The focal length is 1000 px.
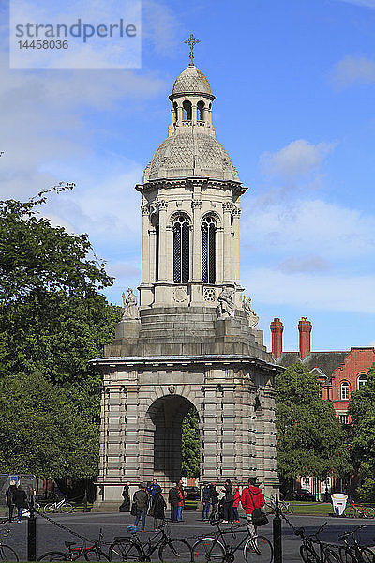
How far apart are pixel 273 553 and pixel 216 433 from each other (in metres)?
25.7

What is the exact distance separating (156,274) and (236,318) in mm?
5727

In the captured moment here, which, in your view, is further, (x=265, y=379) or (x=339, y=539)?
(x=265, y=379)

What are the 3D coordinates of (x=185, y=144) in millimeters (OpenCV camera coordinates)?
(-134, -7842, 57219)

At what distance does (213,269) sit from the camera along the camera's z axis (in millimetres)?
55875

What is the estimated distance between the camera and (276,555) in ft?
75.5

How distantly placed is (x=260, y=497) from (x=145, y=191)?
30637mm

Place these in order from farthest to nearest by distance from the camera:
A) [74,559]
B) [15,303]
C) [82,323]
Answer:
1. [82,323]
2. [15,303]
3. [74,559]

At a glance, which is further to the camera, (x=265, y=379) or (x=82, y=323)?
(x=82, y=323)

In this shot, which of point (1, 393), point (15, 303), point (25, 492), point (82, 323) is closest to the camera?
point (15, 303)

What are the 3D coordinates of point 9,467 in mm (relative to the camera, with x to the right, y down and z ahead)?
(-10682, 11189, 60250)

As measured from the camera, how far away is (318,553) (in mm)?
26484

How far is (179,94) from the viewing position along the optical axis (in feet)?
190

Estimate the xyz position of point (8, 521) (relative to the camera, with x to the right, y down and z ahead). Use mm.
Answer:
(-7792, 10450, 43719)

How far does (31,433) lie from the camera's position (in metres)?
61.0

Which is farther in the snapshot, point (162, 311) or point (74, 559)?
point (162, 311)

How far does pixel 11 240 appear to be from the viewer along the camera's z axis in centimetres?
3591

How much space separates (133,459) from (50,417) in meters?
12.7

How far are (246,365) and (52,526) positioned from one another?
577 inches

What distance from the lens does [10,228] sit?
1444 inches

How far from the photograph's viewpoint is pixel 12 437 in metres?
60.8

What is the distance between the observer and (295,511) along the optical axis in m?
58.1

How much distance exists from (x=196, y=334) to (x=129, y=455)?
23.2 feet
